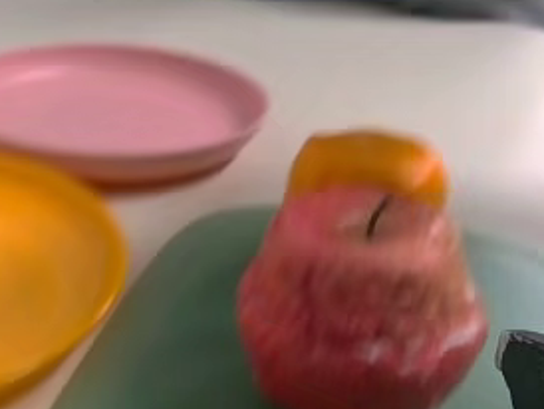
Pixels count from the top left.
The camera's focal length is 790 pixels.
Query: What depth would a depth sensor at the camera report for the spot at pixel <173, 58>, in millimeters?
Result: I'd say 554 mm.
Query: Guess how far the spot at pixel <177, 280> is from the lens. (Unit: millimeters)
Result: Maybe 327 mm.
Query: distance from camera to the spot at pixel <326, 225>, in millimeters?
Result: Roughly 239 mm from the viewpoint.
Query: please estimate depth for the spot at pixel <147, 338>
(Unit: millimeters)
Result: 288 mm, roughly.
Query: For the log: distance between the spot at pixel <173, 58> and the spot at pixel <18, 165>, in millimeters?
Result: It's about 208 mm.
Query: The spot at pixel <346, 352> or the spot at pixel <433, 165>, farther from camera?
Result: The spot at pixel <433, 165> sits farther back.
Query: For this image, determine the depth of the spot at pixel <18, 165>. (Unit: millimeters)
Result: The spot at pixel <18, 165> sits about 370 mm away.
